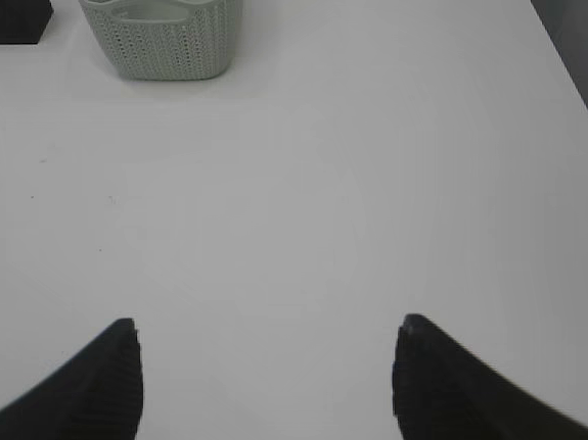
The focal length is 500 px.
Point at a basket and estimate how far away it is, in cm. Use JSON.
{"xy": [155, 40], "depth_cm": 47.7}
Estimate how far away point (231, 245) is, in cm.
40.2
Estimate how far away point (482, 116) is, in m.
0.48
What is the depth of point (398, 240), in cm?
40.2
